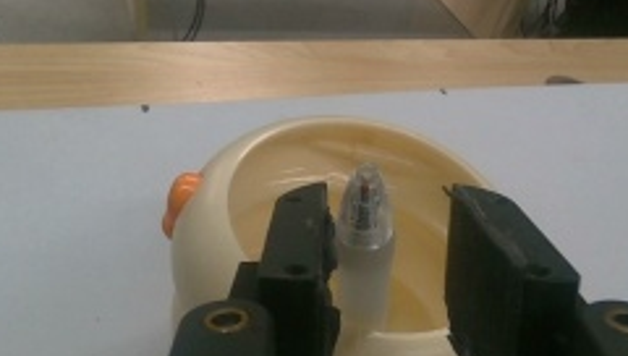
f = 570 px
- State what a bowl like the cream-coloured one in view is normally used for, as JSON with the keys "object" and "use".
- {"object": "bowl", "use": "holding things"}
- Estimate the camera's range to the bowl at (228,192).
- 6.0 inches
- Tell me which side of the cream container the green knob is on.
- The knob is orange, not green, and it is on the left side of the container.
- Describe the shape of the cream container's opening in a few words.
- Round
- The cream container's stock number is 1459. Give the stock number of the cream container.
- 1459
